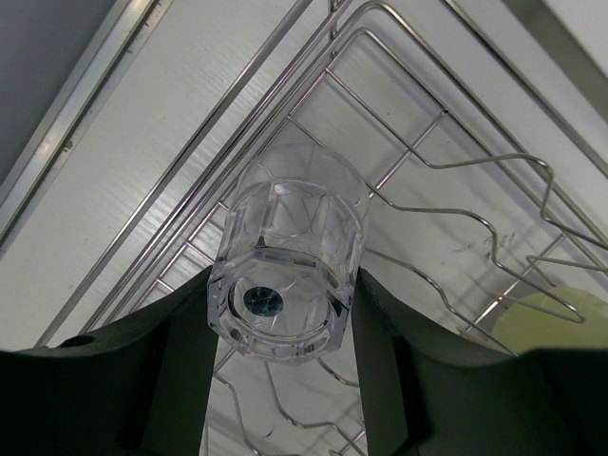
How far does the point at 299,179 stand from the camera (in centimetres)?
13.8

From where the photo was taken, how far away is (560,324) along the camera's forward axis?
7.86 inches

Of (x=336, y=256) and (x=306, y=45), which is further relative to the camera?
(x=306, y=45)

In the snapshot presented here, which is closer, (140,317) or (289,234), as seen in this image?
(140,317)

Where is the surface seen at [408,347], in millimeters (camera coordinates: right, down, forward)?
(21, 23, 73)

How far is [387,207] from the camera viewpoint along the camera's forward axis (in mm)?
238

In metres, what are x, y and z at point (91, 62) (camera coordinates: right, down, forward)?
(-0.122, -0.097, 0.212)

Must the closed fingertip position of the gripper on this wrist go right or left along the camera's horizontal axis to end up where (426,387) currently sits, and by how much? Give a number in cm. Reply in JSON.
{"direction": "right", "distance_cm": 2.5}

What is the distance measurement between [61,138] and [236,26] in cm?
12.5

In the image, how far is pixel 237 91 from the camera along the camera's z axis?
0.698 feet

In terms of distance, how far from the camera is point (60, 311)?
240 mm

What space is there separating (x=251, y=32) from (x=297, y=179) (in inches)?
4.56

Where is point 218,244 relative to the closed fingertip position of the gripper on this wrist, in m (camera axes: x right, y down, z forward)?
(-0.048, -0.009, 0.086)

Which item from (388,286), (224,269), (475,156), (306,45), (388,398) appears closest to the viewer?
(388,398)

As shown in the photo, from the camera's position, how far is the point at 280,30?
206 mm

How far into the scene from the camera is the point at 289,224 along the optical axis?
121mm

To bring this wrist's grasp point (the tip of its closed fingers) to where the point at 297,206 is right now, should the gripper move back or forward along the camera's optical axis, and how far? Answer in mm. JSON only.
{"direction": "back", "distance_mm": 22}

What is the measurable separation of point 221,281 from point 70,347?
0.168ft

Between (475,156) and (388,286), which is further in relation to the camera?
(388,286)

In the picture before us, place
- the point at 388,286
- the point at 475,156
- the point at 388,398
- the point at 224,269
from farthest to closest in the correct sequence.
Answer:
the point at 388,286 > the point at 475,156 > the point at 224,269 > the point at 388,398

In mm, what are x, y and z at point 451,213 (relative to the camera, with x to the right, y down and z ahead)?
(97, -11, 242)

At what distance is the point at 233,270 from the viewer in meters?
0.12

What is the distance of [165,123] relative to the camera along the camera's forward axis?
8.47 inches

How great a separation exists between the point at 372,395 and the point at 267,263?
47 mm

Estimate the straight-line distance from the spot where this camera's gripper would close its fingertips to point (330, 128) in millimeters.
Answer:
109

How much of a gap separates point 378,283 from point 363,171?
11.9 centimetres

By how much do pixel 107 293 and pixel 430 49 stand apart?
0.25m
